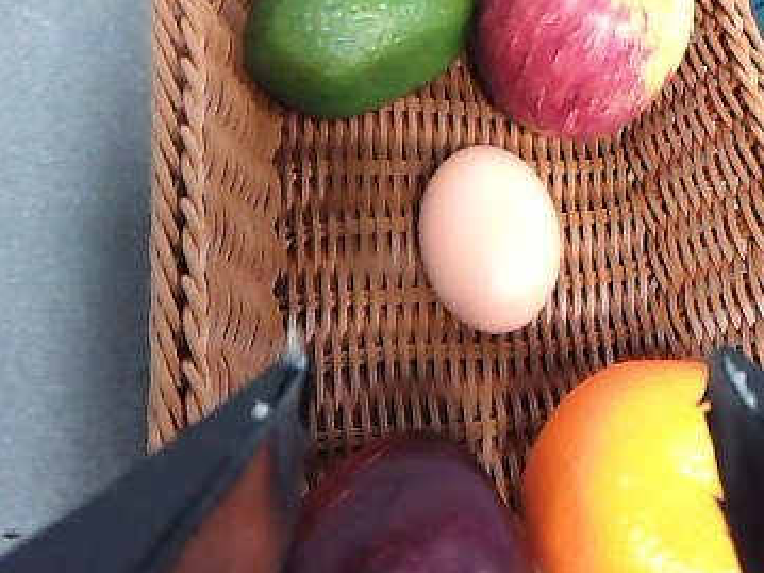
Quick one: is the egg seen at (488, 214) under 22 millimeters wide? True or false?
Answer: false
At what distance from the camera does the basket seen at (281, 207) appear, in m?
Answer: 0.313 meters
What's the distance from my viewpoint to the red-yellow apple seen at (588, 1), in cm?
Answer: 30.1 centimeters
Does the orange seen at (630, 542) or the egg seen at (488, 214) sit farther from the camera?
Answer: the egg
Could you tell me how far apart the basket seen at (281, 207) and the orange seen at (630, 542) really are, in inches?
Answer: 5.9 inches
